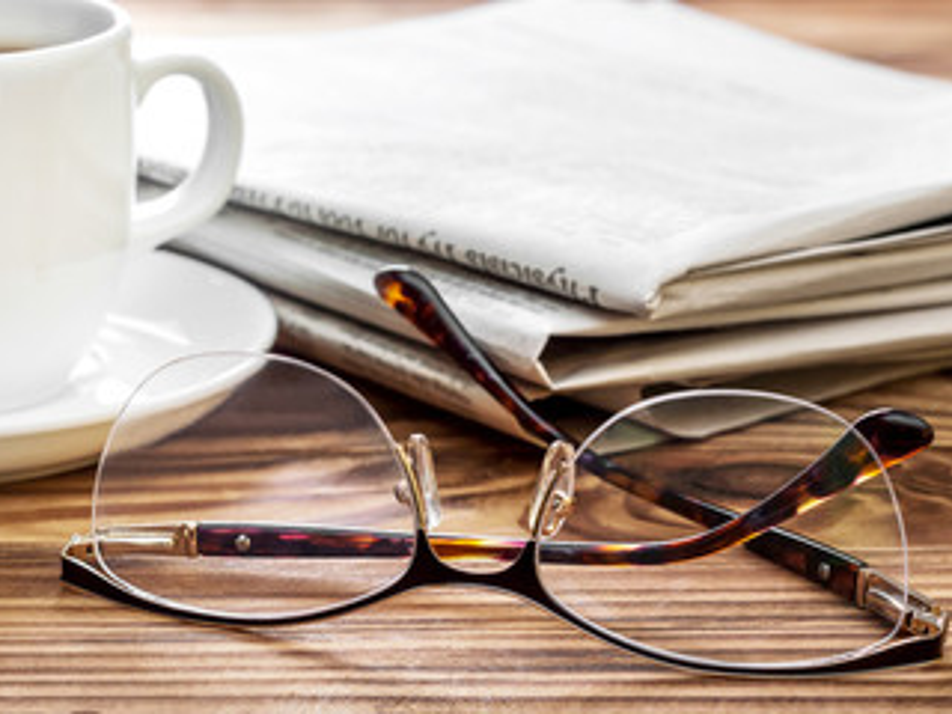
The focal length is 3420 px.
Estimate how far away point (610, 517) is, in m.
0.56
